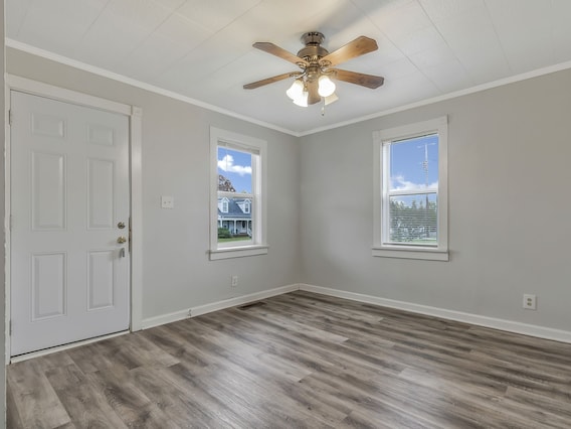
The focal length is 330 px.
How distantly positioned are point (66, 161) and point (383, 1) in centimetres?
276

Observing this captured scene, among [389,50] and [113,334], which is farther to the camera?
[113,334]

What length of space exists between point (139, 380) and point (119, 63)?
2573 mm

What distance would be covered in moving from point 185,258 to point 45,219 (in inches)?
51.7

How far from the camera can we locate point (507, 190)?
10.2 ft

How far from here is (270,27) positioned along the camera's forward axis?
2319 mm

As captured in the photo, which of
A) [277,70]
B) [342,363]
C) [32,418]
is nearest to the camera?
[32,418]

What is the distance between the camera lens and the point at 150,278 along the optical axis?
11.1 ft

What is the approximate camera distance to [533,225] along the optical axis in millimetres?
2952

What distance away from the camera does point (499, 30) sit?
7.55ft

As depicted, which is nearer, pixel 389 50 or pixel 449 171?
pixel 389 50

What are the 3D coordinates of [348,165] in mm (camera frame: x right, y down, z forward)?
(853, -658, 4396)

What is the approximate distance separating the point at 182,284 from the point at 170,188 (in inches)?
41.1

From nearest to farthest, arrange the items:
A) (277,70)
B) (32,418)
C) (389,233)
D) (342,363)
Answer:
(32,418) < (342,363) < (277,70) < (389,233)

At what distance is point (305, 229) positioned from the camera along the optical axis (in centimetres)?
495

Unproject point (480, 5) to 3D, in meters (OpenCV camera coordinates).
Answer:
(1.24, -1.33, 2.04)

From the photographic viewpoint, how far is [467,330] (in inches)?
123

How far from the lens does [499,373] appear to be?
2.28 metres

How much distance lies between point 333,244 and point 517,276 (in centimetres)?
218

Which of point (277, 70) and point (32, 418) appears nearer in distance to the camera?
point (32, 418)

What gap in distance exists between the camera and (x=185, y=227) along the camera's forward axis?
3.66 metres

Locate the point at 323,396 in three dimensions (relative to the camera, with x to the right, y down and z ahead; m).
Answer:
(0.24, 1.14, 2.06)

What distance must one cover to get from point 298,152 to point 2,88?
4.70 m
